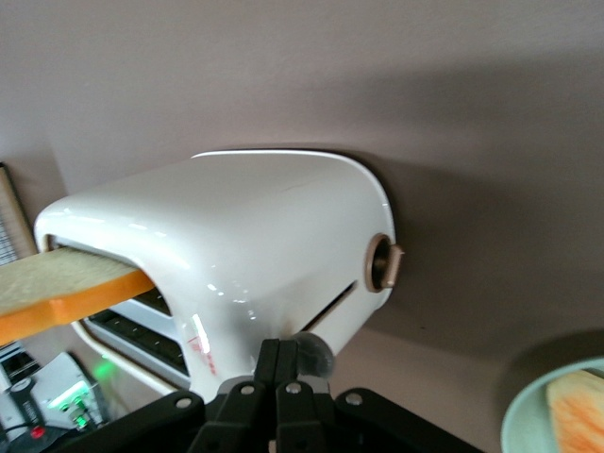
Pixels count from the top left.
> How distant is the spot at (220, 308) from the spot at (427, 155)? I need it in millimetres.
approx 167 mm
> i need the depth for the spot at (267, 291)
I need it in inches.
I'd say 6.5 in.
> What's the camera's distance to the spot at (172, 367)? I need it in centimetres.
It's about 22.0 cm away.
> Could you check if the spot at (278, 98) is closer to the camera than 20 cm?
No.
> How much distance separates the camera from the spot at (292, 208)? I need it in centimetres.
The depth is 19.8 cm.
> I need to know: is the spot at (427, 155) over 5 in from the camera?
Yes.
